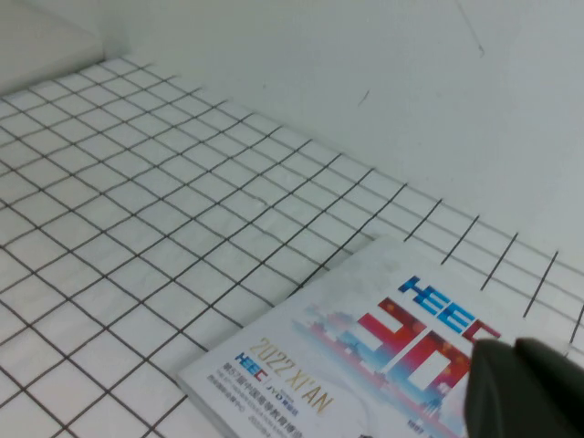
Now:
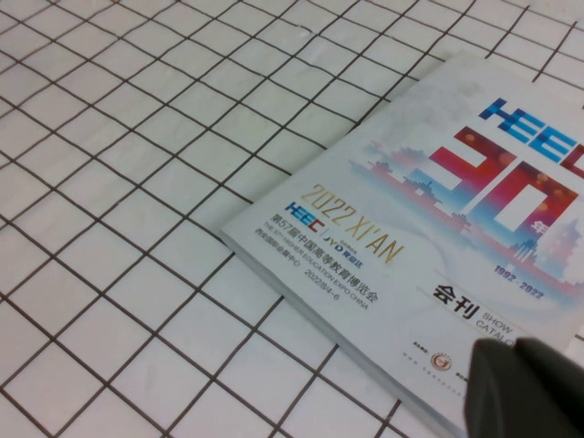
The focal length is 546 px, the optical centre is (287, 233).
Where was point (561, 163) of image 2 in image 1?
[462, 334]
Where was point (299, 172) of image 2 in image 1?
[249, 326]
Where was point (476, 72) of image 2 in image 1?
[397, 252]
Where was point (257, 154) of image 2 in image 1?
[214, 306]
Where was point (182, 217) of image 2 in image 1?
[142, 359]
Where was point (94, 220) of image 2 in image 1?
[63, 357]
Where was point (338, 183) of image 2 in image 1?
[282, 338]
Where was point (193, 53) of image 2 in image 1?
[165, 212]
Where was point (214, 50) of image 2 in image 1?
[184, 212]
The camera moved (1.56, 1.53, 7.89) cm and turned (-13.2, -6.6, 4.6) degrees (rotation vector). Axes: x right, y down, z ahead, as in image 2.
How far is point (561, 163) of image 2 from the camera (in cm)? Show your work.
Match in image 1: (462, 334)
Lens distortion: small
With the camera's turn undone = (462, 334) rotated by (13.2, 6.6, -4.6) degrees = (534, 191)
Shift in y = 191 - 163 = 28 px
Pixels from centre = 191 - 233 = -42 px
Depth = (focal length × move down - pixels from centre × move ahead) / shift = (546 × 1.53 - (-42) × 7.89) / 28 = (835.38 - (-331.38)) / 28 = 1166.76 / 28 = 41.7 cm
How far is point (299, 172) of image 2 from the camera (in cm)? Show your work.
Match in image 1: (249, 326)
Lens distortion: small
With the camera's turn undone = (249, 326) rotated by (13.2, 6.6, -4.6) degrees = (315, 199)
Shift in y = 199 - 172 = 27 px
Pixels from centre = 199 - 233 = -34 px
Depth = (focal length × move down - pixels from centre × move ahead) / shift = (546 × 1.53 - (-34) × 7.89) / 27 = (835.38 - (-268.26)) / 27 = 1103.64 / 27 = 40.9 cm
